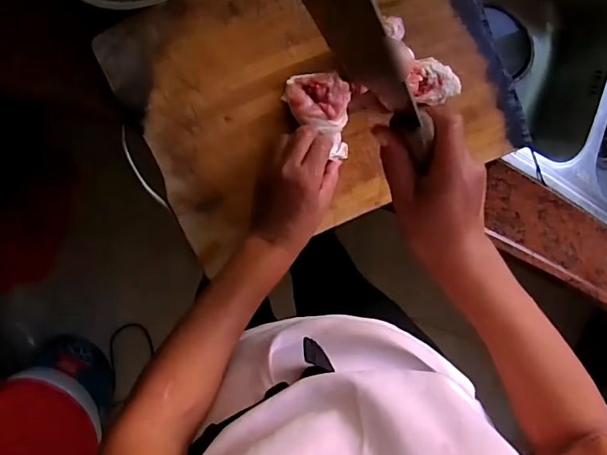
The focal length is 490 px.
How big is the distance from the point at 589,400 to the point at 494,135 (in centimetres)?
34.2

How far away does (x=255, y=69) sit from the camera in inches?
20.18

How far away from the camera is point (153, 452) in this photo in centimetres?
30.7

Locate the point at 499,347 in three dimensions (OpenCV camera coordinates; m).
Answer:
(0.157, 0.090, 0.358)

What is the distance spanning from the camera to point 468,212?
0.328 metres

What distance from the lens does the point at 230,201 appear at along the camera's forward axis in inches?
20.95

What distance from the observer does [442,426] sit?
0.869 feet

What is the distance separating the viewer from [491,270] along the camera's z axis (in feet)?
1.149

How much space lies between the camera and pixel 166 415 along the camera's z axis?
13.12 inches

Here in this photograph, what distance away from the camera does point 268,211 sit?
0.478 meters

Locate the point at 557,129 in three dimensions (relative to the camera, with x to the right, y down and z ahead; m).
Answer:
(0.457, -0.199, 0.791)

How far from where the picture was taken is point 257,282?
0.449 meters

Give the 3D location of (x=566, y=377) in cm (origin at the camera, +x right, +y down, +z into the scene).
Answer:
(21.5, 11.0, 33.9)
